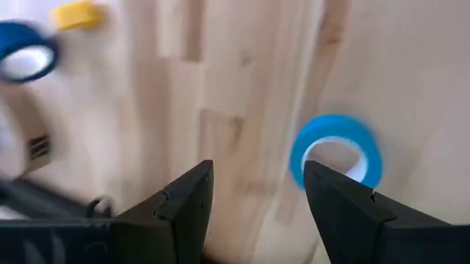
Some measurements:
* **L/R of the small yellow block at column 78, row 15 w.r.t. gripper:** Left
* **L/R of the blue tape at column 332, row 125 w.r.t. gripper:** Right
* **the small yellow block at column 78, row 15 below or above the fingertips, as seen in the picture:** Above
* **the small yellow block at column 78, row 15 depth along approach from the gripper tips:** 135 mm
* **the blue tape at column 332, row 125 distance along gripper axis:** 59 mm
